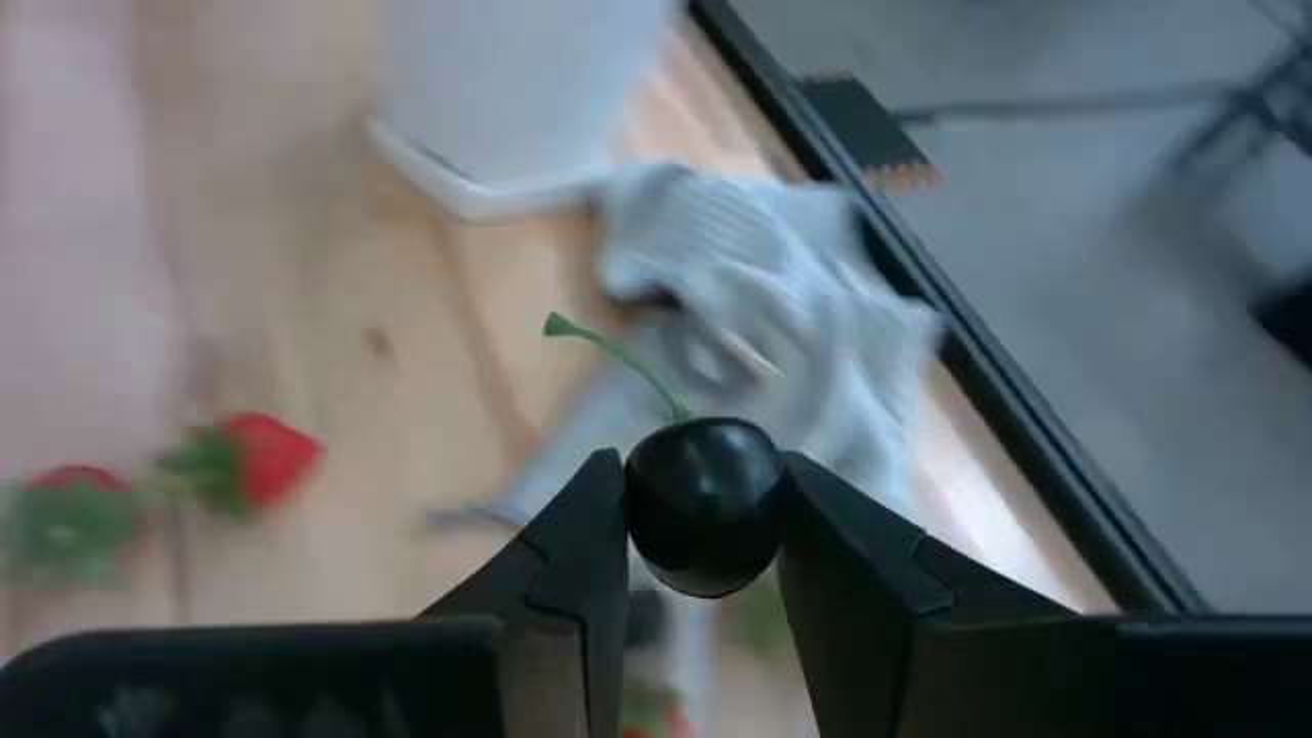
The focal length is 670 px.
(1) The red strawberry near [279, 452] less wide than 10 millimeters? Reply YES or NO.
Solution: NO
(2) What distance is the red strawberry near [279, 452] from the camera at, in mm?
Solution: ~228 millimeters
